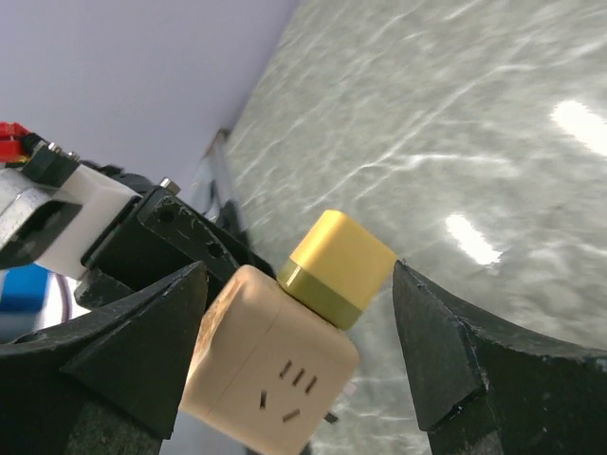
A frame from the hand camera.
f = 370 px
### left or right for the yellow plug located at (340, 265)
Reply in plain English.
The answer is right.

### Straight-line distance, gripper fingertips to the beige socket cube? Reply in plain English.
It measures 1.5 in.

### I need the approach-axis distance from the fingertips to the yellow plug located at (340, 265). Reply in plain English.
0.5 in ahead.

